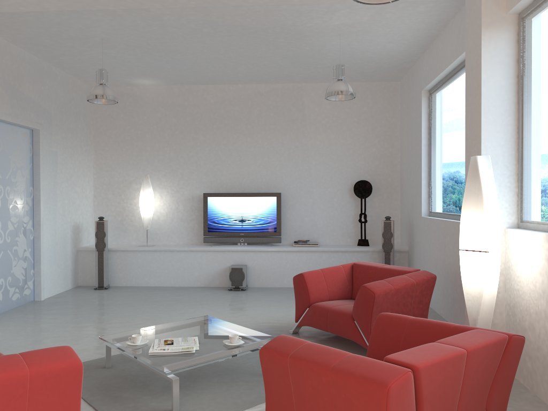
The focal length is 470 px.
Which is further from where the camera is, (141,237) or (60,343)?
(141,237)

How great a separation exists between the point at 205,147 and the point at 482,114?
5.39m

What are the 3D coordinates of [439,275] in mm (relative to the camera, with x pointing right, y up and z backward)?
(2074, -884, -5963)

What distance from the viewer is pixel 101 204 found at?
8620 millimetres

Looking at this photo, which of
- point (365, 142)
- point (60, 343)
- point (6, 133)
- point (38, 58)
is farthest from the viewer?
point (365, 142)

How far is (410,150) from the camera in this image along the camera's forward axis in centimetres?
750

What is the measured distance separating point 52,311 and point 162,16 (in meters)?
3.97

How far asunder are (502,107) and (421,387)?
9.32 feet

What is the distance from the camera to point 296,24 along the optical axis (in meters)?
5.57

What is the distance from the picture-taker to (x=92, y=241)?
28.1 feet

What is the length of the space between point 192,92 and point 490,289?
637 centimetres

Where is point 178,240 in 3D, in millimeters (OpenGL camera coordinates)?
(-1721, -622, -8548)

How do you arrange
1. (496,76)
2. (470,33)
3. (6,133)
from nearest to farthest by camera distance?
1. (496,76)
2. (470,33)
3. (6,133)

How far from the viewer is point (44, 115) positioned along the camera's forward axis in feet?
22.9

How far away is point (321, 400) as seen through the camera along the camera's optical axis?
2.26m

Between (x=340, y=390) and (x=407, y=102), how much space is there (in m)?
6.40

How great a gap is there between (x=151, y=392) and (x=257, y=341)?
889mm

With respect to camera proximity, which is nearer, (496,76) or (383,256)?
(496,76)

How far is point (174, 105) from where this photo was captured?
8524 millimetres

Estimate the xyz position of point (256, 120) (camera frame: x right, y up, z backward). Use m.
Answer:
(-0.31, 1.51, -8.44)

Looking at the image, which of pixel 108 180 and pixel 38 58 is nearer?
pixel 38 58

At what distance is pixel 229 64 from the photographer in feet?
23.6

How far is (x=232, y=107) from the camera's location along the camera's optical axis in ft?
27.8
